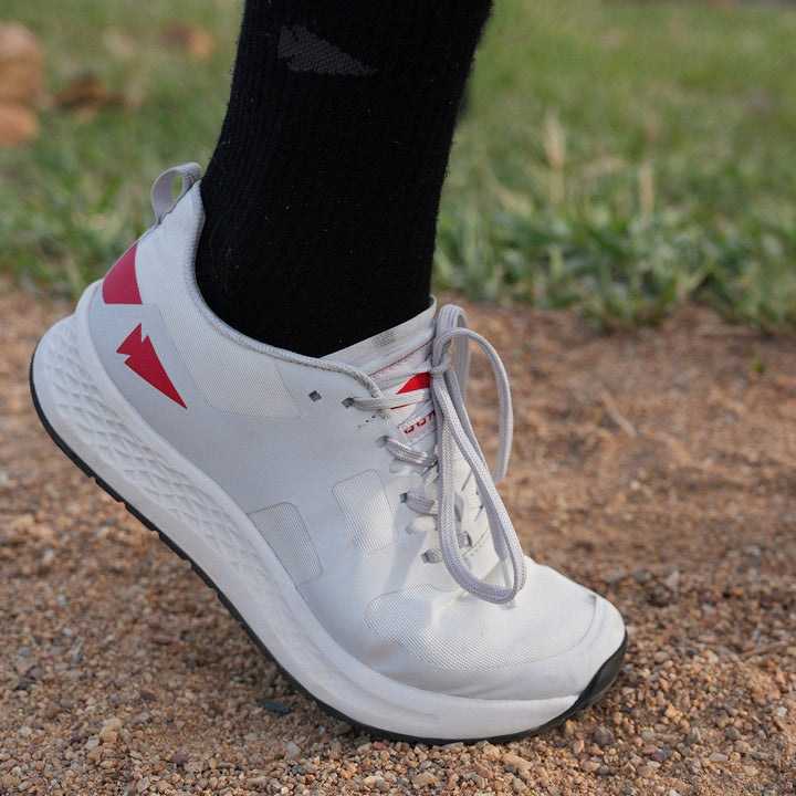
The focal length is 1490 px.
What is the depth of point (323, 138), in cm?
59.8
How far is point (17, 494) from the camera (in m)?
0.818
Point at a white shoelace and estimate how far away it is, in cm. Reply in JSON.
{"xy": [465, 446], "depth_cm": 64.4}
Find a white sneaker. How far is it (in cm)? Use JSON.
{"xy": [323, 496], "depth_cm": 63.4}
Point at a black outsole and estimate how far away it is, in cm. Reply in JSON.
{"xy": [378, 732], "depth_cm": 62.4}
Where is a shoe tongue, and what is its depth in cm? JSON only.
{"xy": [396, 360], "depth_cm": 64.4}
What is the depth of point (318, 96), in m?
0.591
